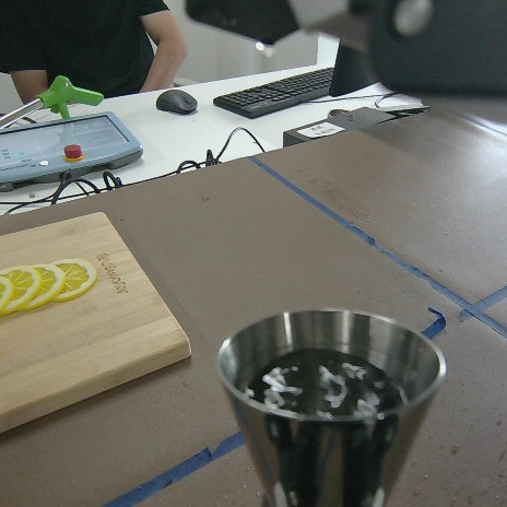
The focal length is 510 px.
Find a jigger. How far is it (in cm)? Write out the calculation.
Pixel: (316, 460)
Edge pixels: (233, 408), (426, 408)
Span in the image = 426 − 233 = 193 px
Physical span ≈ 4.1 cm
Distance from the camera = focal length × physical span / span in the image = 510 × 4.1 / 193 = 10.8 cm
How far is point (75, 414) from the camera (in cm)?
35.8
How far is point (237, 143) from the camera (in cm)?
105.1
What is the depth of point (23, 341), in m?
0.39
